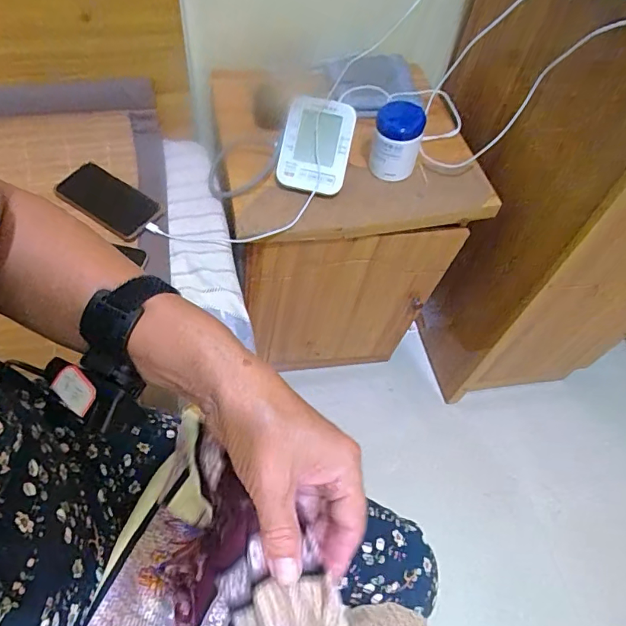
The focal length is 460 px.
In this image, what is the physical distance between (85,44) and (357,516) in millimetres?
706

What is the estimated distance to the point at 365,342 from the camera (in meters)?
1.048

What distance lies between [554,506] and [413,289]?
56.6 centimetres

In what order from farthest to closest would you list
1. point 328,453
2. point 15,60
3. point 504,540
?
1. point 504,540
2. point 15,60
3. point 328,453

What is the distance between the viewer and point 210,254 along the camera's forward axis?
65.0cm

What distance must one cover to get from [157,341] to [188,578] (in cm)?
18.5

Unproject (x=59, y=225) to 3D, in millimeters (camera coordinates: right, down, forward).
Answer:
(-175, -60, 312)

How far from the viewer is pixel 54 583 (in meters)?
0.247

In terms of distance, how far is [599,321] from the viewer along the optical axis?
0.881 meters

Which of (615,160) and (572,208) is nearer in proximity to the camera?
(615,160)

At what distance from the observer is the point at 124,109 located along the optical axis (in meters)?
0.717

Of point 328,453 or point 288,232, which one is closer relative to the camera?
point 328,453

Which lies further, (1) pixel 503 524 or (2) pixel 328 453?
(1) pixel 503 524

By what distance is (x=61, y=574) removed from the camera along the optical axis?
255mm

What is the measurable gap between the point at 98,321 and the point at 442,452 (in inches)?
37.03

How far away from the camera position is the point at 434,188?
0.713m

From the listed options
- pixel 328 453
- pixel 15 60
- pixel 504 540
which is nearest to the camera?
pixel 328 453

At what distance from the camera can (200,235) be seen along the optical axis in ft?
2.183

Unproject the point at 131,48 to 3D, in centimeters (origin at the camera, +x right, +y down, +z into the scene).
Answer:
(-25.5, -36.9, 65.7)

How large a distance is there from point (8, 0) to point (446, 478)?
112.8cm

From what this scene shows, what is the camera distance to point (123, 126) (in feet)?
2.394

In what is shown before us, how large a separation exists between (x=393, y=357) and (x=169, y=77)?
729 millimetres

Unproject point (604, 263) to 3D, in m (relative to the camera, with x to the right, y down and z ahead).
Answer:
(0.436, -0.072, 0.736)
